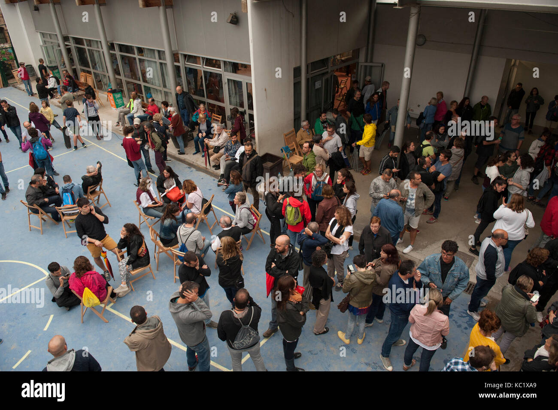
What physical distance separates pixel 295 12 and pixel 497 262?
8.44 meters

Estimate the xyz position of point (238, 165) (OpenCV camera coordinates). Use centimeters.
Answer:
(-99, -96, 906)

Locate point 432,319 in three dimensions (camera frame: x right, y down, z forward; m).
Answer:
(1.88, 1.40, 4.51)

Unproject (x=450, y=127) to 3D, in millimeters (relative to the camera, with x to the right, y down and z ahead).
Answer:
(5221, -2371, 11258)

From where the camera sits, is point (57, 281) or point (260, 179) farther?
point (260, 179)

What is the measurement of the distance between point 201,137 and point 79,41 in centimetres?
1215

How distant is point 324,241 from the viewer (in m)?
6.05

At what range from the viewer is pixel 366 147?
33.0 feet

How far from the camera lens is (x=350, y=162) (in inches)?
435

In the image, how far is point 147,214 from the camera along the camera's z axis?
815 cm

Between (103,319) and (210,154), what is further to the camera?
(210,154)

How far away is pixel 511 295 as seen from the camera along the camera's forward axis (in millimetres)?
4914

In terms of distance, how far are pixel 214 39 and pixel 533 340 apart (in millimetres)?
11235

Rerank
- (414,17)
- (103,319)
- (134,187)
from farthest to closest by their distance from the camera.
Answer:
(134,187) > (414,17) > (103,319)

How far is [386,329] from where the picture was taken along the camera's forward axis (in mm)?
6117

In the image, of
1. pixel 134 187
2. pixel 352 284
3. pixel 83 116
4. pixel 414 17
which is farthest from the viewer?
pixel 83 116

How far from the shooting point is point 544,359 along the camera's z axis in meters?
4.19

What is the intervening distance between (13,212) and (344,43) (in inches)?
446

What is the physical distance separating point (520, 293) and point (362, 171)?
6242 mm

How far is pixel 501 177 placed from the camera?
278 inches

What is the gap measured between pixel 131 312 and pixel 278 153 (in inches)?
319

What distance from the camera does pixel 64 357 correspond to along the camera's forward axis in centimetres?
425

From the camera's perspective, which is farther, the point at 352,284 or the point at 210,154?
the point at 210,154
